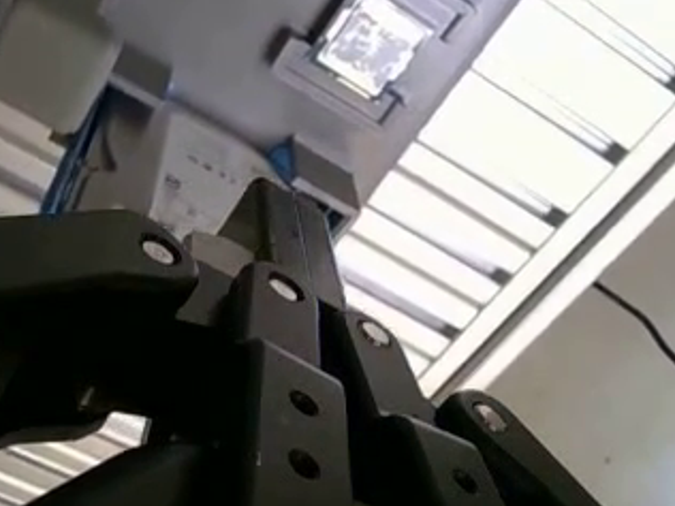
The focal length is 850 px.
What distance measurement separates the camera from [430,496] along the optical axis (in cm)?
8.8

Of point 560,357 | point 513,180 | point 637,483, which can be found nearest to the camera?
point 513,180

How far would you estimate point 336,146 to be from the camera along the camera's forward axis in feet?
1.232

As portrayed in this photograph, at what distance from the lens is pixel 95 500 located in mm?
73

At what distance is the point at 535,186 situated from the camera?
40.5 cm

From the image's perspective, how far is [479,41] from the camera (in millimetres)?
358

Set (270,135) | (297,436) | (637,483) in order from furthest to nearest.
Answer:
(637,483)
(270,135)
(297,436)

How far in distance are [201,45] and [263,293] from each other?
253mm

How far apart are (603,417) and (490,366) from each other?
1.242 m

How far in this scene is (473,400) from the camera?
0.398 ft

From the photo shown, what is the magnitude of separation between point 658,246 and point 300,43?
120.0cm

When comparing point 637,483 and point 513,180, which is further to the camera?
point 637,483

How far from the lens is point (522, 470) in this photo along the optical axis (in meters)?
0.110

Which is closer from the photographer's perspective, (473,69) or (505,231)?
(473,69)

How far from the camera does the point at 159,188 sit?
0.291 meters

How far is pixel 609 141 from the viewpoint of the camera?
399 millimetres

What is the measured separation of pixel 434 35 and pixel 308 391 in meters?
0.274

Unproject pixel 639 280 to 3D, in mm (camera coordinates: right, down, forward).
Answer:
(491, 46, 1447)

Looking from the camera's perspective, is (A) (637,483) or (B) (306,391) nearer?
(B) (306,391)

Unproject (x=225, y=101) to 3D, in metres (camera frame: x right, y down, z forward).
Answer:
(-0.048, -0.065, 0.359)

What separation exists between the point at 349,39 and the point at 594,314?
4.028 feet

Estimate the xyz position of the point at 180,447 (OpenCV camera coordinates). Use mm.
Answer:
(-16, 20, 86)
